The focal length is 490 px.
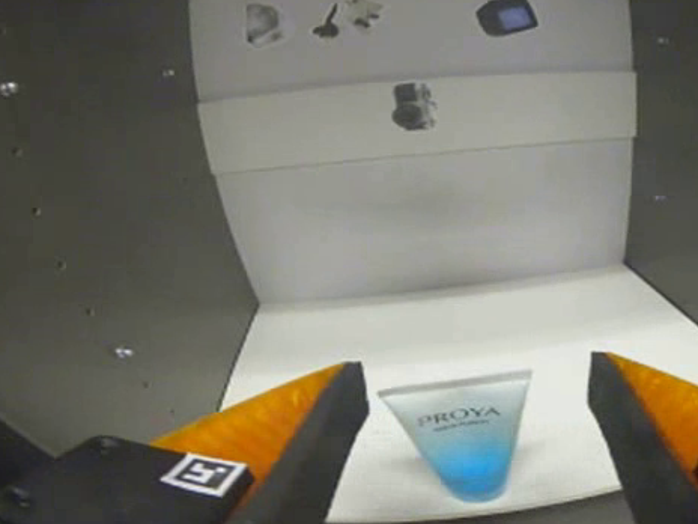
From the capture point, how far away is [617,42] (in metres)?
0.341

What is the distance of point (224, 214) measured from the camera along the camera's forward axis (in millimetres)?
448

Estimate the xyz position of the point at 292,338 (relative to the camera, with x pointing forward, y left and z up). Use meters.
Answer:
(0.422, 0.051, -0.075)

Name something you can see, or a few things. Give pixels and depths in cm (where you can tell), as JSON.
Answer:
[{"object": "small white-and-blue tube", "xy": [465, 441]}, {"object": "horizontal rail", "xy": [417, 119]}, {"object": "white cabinet floor", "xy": [433, 335], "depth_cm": 38.7}]

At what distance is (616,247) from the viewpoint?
0.432 m

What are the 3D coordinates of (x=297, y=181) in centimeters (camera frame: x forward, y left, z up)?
(42.8, 4.7, 7.9)

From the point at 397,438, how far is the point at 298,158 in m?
0.271

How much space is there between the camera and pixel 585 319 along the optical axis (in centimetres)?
36.4

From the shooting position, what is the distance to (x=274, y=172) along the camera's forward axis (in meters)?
0.426

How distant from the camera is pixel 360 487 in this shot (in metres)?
0.246

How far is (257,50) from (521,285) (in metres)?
0.338

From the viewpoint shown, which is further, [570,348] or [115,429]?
[570,348]

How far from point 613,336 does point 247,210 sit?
33.4 centimetres

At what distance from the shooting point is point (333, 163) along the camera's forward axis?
41.8 centimetres

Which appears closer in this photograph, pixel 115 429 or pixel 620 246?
pixel 115 429

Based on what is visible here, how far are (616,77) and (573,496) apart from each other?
14.74 inches

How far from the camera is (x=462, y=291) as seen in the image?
1.454 ft

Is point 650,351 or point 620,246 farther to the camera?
point 620,246
